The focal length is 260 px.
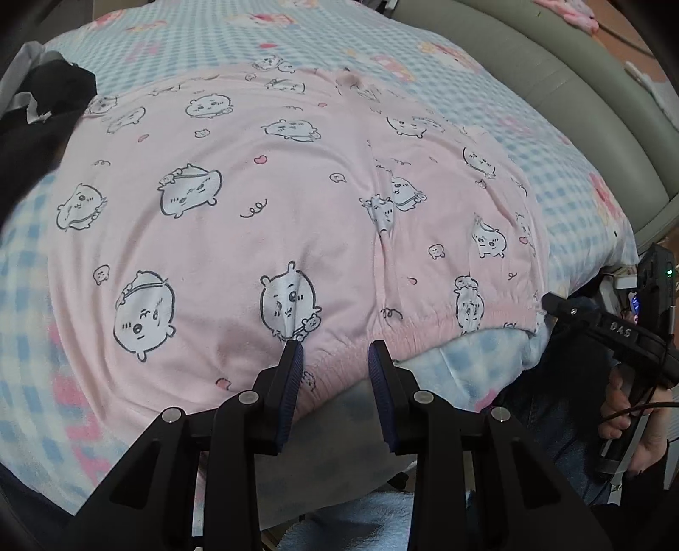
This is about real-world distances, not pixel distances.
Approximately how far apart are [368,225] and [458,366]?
10.4cm

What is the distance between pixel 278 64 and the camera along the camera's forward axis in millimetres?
257

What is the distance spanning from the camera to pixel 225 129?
0.159 metres

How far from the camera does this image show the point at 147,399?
3.44 inches

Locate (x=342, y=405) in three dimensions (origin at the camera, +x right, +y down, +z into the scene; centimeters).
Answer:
(0.4, 5.8, 11.5)

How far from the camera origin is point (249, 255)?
122 mm

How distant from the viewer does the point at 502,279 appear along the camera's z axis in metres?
0.178

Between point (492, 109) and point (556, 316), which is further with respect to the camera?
point (492, 109)

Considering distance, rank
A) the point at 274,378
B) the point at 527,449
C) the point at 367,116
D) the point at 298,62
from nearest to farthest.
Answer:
the point at 527,449
the point at 274,378
the point at 367,116
the point at 298,62

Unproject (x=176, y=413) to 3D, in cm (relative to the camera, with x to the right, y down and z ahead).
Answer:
(-4.8, 4.0, 6.3)

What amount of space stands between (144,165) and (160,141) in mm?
27

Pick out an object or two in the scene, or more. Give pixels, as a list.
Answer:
- checked blanket (564, 186)

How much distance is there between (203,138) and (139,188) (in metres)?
0.059

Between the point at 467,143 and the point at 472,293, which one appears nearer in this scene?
the point at 472,293

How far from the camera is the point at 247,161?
0.490ft

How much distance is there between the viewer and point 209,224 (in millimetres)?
124

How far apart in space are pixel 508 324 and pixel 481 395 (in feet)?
0.189

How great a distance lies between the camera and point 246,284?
0.381 ft
